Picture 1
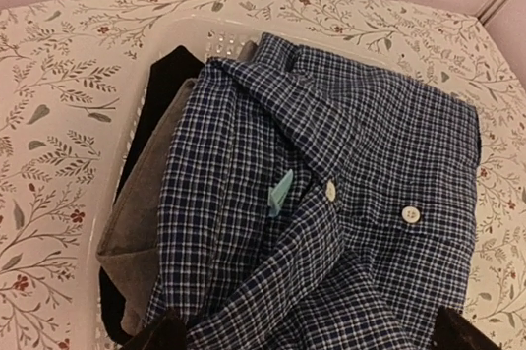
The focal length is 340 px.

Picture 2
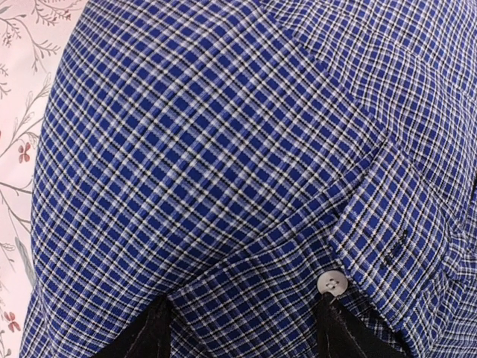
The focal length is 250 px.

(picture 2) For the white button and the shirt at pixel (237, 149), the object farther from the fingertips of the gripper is the shirt.
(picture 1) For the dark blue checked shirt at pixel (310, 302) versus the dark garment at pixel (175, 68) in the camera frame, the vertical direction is down.
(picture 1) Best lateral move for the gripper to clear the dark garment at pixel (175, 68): right.
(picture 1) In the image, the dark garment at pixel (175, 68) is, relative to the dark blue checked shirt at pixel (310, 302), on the left.
